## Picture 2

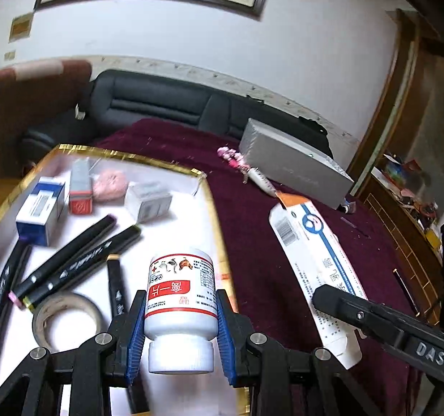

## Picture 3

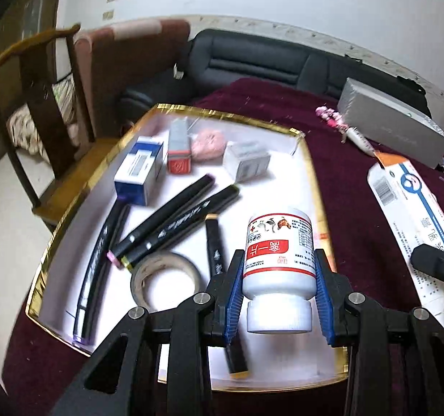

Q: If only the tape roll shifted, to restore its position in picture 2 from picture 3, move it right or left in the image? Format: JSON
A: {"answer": "left"}
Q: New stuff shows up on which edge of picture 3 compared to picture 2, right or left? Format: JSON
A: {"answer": "left"}
